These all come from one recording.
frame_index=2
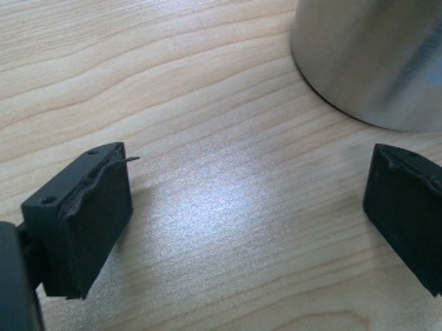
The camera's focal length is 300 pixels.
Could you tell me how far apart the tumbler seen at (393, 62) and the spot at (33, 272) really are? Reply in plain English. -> ~10.9 centimetres
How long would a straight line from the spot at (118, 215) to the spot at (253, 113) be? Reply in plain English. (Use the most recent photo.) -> Best guess: 6.5 centimetres.
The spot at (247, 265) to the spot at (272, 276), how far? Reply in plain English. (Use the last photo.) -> It comes to 0.8 centimetres.
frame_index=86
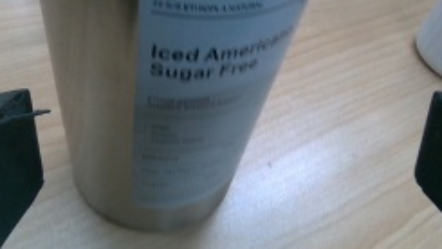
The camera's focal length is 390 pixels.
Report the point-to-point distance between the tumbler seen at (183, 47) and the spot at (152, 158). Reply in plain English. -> roughly 5.3 centimetres
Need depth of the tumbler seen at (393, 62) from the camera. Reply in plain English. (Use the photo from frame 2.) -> Looks like 8.9 centimetres.
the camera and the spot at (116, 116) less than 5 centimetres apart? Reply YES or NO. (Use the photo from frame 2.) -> NO
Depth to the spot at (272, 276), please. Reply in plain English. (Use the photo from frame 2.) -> The spot at (272, 276) sits about 9.4 centimetres away.
